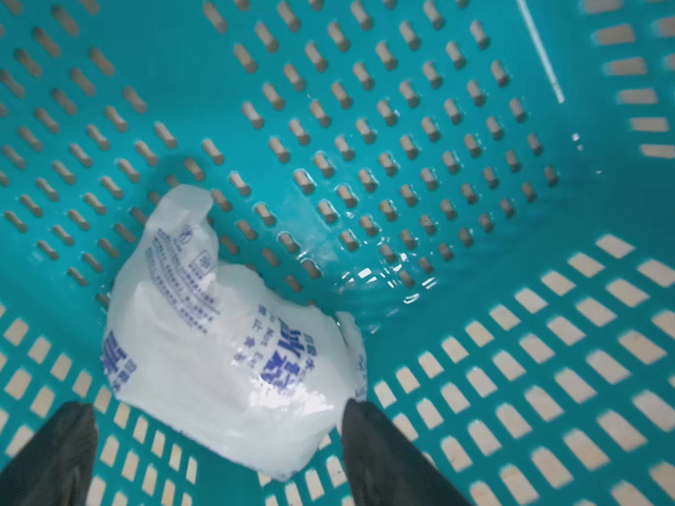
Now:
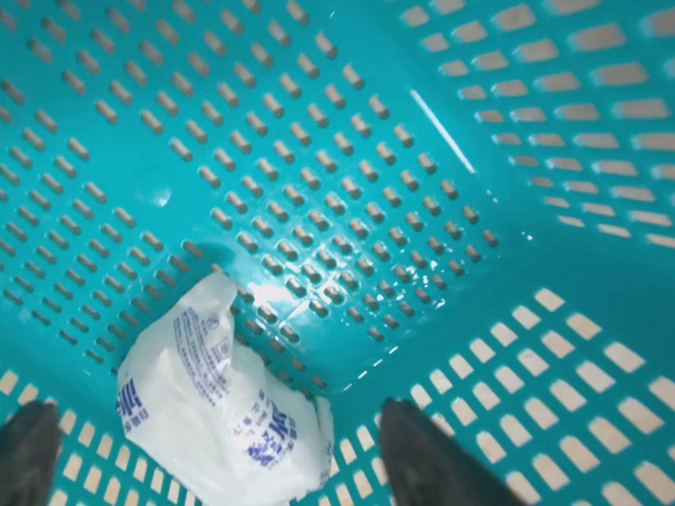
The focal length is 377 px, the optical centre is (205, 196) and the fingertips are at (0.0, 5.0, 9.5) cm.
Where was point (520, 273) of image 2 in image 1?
[581, 215]
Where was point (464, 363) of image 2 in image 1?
[508, 314]
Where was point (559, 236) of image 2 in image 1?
[635, 169]
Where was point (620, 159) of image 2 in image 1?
out of view
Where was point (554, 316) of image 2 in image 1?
[622, 263]
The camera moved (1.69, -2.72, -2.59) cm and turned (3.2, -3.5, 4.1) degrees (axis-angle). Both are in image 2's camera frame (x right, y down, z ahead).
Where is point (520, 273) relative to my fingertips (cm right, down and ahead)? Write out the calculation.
Same point in image 1: (581, 215)
Lens distortion: small
Corrected for the turn = (581, 215) rotated by (-3.2, 3.5, -4.1) degrees = (632, 208)
Shift in x = 632 - 520 = 112 px
Pixels from centre = 632 - 205 = 427 px
Depth = (focal length * move right - pixels from centre * move ahead) / shift = (377 * 1.69 - 427 * (-2.59)) / 112 = (637.13 - (-1105.93)) / 112 = 1743.06 / 112 = 15.6 cm
Right of the camera ≈ 13.1 cm
Down from the camera ≈ 2.9 cm
Offset = (right, down, depth) - fingertips = (13.1, 2.9, 15.6) - (0.0, 5.0, 9.5) = (13.1, -2.1, 6.1) cm
Would closing now pinch that exact spot? no
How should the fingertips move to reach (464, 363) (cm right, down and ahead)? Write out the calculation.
Same point in image 1: (508, 314)
Lens distortion: small
Corrected for the turn = (508, 314) rotated by (-3.2, 3.5, -4.1) degrees = (563, 320)
Shift in x = 563 - 464 = 99 px
Pixels from centre = 563 - 205 = 358 px
Depth = (focal length * move right - pixels from centre * move ahead) / shift = (377 * 1.69 - 358 * (-2.59)) / 99 = (637.13 - (-927.22)) / 99 = 1564.35 / 99 = 15.8 cm
Right of the camera ≈ 10.9 cm
Down from the camera ≈ 6.5 cm
Offset = (right, down, depth) - fingertips = (10.9, 6.5, 15.8) - (0.0, 5.0, 9.5) = (10.9, 1.5, 6.3) cm
Would closing now pinch that exact spot? no
